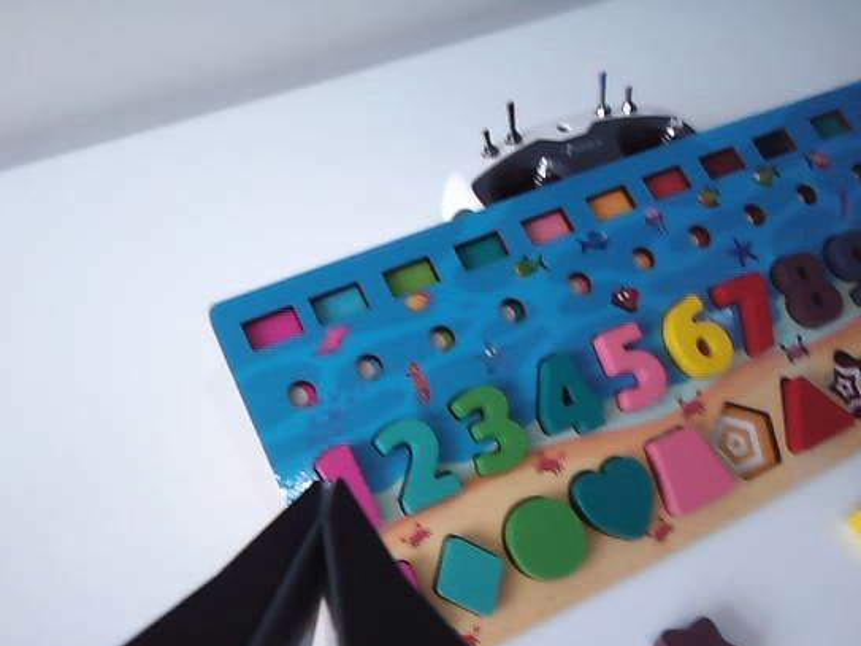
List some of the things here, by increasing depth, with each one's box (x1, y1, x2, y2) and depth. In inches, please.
teal square block: [434, 535, 504, 616], 12.3 in
green circle block: [503, 497, 587, 579], 12.7 in
teal heart block: [569, 456, 653, 540], 13.1 in
pink trapezoid block: [644, 427, 736, 516], 13.3 in
blue wooden puzzle board: [212, 83, 861, 521], 13.4 in
colorful number block: [538, 354, 604, 435], 13.8 in
colorful number block: [591, 321, 668, 411], 14.0 in
red triangle block: [780, 376, 855, 452], 14.1 in

